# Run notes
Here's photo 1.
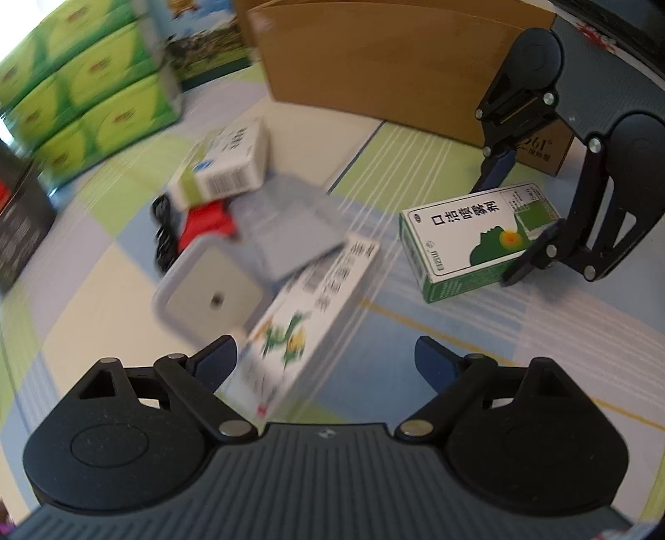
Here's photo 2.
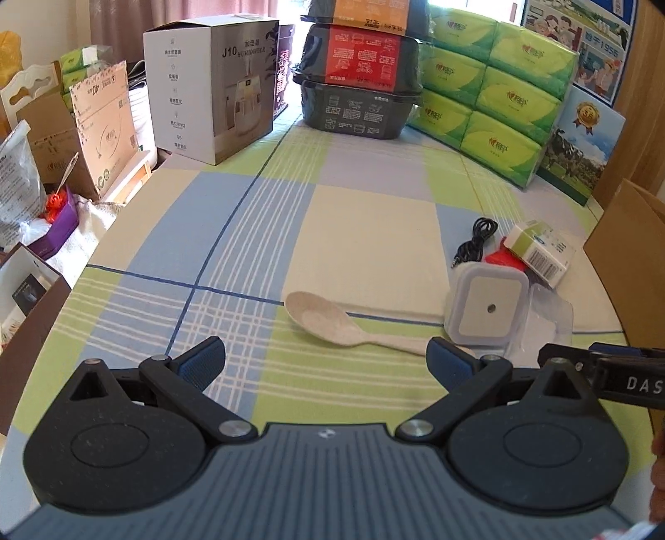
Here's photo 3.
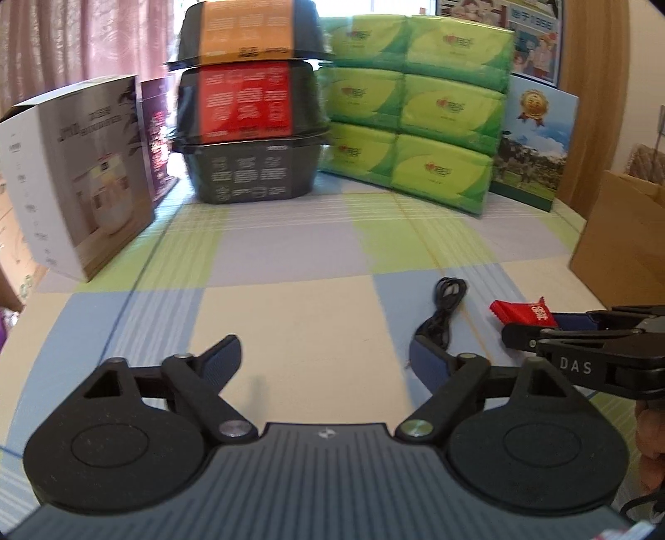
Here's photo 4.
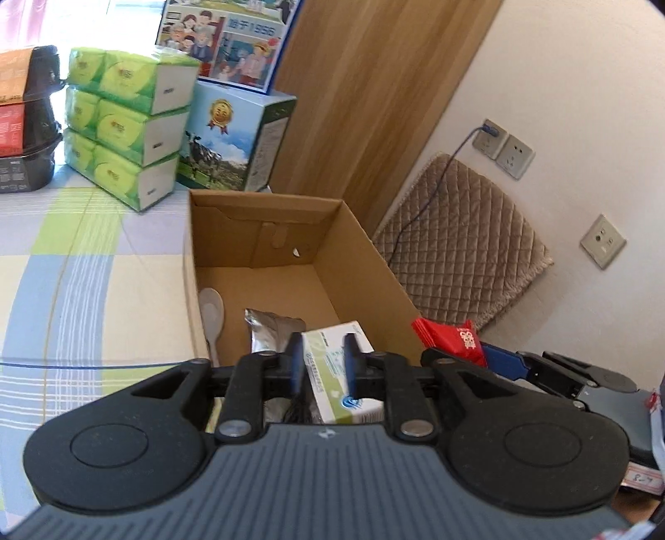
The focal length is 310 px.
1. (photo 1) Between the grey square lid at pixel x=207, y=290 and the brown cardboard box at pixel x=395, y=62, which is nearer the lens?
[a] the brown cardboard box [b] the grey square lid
[b]
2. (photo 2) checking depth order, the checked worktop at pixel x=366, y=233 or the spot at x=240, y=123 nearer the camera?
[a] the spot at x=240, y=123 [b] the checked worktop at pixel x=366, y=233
[b]
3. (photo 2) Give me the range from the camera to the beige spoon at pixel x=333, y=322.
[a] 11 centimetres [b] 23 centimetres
[b]
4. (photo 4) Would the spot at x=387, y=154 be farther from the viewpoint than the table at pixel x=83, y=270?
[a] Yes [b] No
[a]
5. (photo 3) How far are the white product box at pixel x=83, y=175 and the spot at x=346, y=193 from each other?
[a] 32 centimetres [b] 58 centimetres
[a]
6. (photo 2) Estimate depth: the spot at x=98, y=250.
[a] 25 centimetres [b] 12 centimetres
[a]
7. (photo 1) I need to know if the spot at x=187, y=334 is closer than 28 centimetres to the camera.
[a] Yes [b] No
[a]
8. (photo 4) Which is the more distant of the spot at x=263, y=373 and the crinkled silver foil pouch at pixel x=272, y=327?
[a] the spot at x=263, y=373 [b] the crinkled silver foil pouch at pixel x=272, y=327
[b]
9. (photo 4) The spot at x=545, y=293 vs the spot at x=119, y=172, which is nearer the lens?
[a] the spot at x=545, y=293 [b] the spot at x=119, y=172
[b]
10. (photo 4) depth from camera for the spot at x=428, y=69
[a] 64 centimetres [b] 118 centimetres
[a]
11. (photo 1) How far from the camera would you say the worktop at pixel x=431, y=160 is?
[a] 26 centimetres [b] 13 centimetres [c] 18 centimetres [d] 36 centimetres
[a]
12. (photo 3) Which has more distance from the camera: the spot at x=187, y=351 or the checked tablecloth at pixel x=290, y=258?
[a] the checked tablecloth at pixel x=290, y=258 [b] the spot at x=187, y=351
[a]
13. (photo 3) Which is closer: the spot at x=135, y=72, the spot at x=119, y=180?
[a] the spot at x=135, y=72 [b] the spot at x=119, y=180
[b]
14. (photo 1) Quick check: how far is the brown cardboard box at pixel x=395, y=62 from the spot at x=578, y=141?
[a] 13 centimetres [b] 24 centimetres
[b]
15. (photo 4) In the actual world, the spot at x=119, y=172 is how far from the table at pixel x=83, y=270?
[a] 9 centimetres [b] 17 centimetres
[b]
